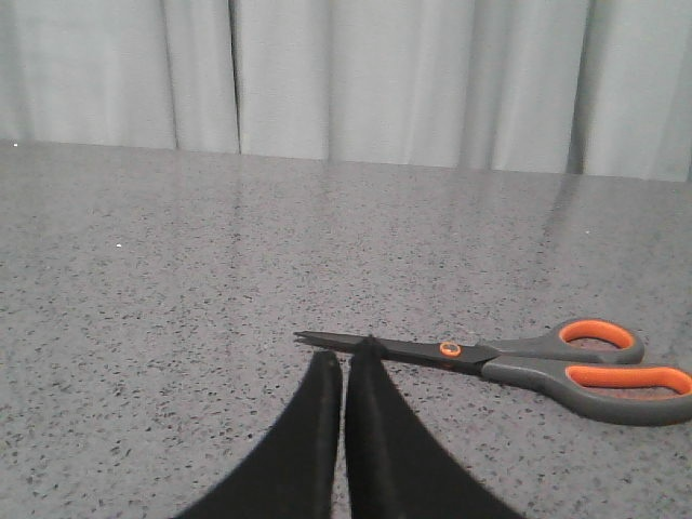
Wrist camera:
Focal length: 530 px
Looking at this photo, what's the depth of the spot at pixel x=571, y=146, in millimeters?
Its depth is about 670 millimeters.
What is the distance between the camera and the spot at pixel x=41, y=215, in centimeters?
Roughly 42.1 centimeters from the viewpoint.
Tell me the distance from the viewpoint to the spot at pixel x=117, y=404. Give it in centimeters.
23.3 centimeters, roughly.
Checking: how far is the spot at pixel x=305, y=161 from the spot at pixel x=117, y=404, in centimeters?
Straight line: 42.7 centimeters.
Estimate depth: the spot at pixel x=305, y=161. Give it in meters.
Estimated at 0.625 meters.
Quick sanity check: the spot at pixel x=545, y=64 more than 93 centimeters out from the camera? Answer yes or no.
No.
